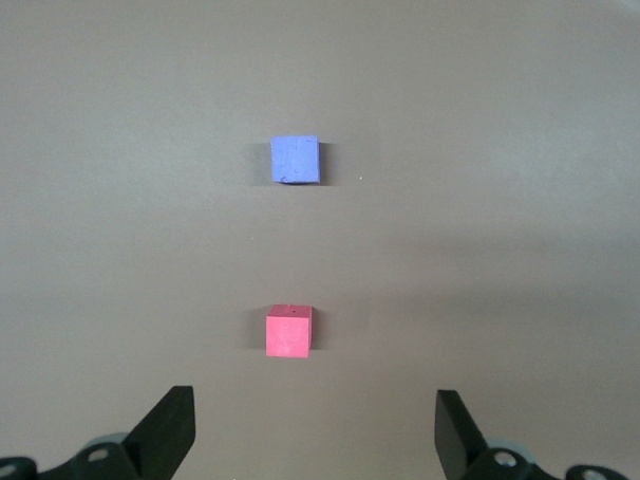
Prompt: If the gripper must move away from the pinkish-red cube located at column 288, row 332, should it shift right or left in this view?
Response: Right.

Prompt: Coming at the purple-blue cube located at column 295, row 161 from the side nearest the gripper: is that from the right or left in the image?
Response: Right.

